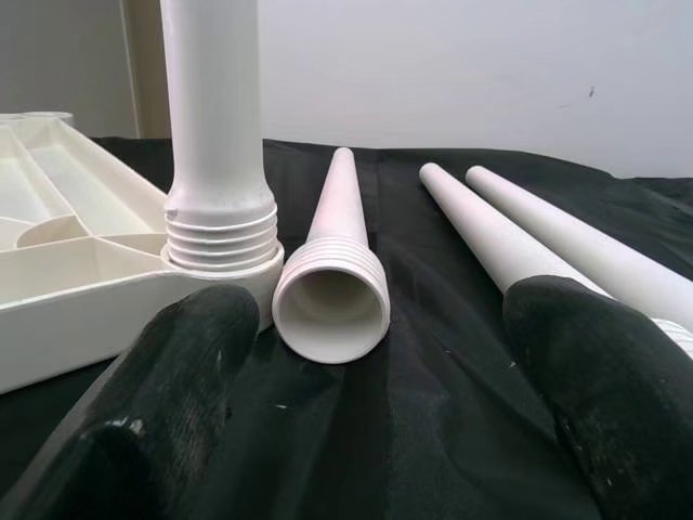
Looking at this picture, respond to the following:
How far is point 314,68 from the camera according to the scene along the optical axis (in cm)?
54.3

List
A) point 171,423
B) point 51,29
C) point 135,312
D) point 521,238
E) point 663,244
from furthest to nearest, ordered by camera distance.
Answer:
1. point 51,29
2. point 663,244
3. point 521,238
4. point 135,312
5. point 171,423

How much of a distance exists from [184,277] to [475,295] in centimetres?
16.0

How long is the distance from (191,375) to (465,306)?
192mm

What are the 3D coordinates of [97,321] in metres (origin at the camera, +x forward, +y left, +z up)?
(0.168, 0.096, -0.025)

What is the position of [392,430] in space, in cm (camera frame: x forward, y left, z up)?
(15.8, -1.7, -6.4)

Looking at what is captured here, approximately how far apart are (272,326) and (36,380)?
94 mm

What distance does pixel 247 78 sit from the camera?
0.548 ft

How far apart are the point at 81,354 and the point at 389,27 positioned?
507 mm

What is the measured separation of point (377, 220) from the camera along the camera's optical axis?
0.377 m

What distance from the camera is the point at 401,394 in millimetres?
176

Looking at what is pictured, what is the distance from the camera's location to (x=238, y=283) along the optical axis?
0.602 feet

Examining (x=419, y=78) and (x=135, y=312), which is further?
(x=419, y=78)

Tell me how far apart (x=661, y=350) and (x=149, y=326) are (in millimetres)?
83

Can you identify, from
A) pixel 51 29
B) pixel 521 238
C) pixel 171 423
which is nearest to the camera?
pixel 171 423

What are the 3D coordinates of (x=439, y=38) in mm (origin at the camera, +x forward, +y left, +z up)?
(537, -115, 268)

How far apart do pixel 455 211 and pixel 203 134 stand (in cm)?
21.2

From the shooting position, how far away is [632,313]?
0.073 meters

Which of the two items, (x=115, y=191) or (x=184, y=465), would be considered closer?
(x=184, y=465)

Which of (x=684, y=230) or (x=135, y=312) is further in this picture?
(x=684, y=230)

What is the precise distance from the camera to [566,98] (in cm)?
55.8

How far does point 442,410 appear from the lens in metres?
0.169

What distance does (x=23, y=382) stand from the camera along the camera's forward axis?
164 mm
